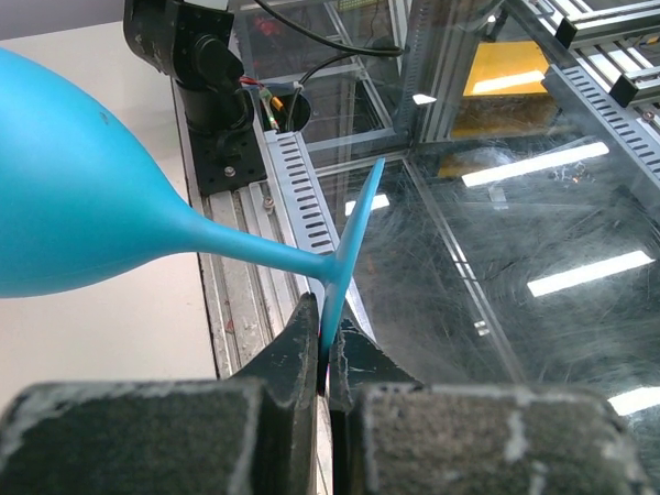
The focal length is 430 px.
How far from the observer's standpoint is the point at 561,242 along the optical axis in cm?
40.2

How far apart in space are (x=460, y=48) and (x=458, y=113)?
128mm

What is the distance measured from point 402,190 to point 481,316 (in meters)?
0.147

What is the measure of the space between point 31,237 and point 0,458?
0.341 ft

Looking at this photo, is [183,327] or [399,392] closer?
[399,392]

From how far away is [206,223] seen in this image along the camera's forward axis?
135 mm

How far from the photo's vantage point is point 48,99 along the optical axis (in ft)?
0.388

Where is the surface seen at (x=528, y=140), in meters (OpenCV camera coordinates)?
(0.221, -0.120, 0.475)

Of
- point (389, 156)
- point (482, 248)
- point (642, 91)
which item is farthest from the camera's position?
point (642, 91)

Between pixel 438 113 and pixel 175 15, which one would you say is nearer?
pixel 175 15

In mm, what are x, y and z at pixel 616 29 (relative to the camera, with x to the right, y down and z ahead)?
(383, -292, 568)

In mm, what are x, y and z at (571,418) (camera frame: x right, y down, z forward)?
(19, 13, 32)

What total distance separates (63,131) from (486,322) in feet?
1.085

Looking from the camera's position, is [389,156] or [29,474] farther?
[389,156]

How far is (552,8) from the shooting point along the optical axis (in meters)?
0.613

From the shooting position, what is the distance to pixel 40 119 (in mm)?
115

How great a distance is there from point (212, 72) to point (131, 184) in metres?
0.289

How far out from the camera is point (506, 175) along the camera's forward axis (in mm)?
446

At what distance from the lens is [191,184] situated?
0.441 meters

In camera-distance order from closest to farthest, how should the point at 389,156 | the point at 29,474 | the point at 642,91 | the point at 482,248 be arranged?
the point at 29,474, the point at 482,248, the point at 389,156, the point at 642,91

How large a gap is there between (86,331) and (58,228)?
283 millimetres

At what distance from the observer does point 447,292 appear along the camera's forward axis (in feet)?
1.225

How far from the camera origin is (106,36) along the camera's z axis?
578 mm
